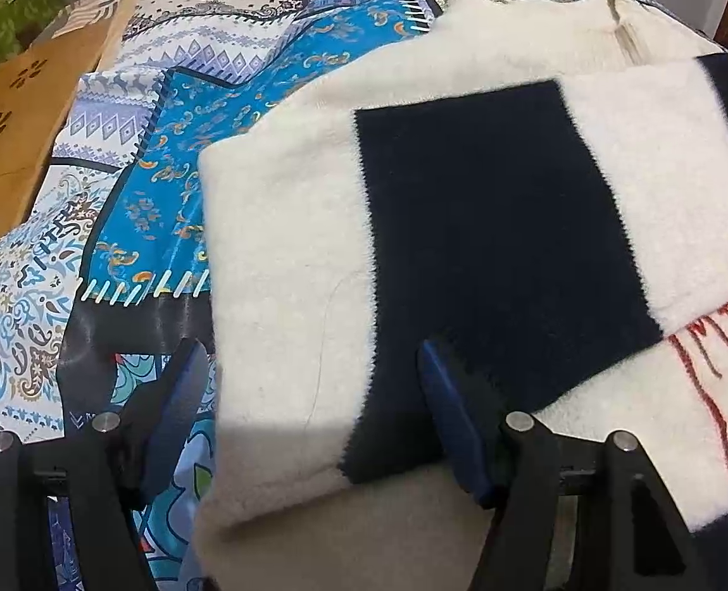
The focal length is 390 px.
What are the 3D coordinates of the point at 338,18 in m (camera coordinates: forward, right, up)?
(0.254, -0.014, 0.220)

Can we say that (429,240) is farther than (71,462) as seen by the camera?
Yes

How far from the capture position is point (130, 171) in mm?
217

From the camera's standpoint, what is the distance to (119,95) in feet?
0.87

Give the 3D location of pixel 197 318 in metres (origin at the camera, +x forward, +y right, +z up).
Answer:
(0.168, -0.076, -0.012)

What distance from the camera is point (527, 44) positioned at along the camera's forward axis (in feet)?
0.57

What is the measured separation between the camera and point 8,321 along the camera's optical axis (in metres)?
0.16

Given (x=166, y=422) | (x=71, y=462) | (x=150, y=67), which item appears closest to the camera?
(x=71, y=462)

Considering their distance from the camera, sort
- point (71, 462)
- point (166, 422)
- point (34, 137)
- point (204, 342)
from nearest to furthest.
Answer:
point (71, 462) → point (166, 422) → point (204, 342) → point (34, 137)

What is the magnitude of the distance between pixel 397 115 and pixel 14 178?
1.338 feet

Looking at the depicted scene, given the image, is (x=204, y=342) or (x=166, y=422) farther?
(x=204, y=342)

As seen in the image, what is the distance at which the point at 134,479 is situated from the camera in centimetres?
6.1

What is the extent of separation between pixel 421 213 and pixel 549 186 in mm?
54

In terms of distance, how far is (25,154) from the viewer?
29.0 centimetres

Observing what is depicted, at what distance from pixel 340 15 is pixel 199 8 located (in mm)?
217

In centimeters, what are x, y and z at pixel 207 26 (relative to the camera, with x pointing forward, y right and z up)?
(31.1, -15.8, 28.0)

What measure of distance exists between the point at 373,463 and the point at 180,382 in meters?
0.06

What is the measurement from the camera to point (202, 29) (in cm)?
30.5

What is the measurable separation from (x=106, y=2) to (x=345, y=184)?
2.712 ft

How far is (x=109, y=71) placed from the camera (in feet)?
0.83

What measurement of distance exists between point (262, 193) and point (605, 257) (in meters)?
0.14

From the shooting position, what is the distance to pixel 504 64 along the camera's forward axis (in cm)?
17.0

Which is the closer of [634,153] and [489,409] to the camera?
[489,409]
